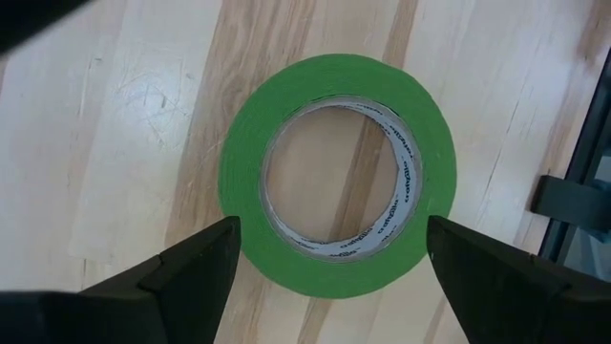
jaws-to-green open-centred tape roll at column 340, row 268 translation (centimetres; use signs: + is right and up and forward) = 0.9, -5.6, 5.2
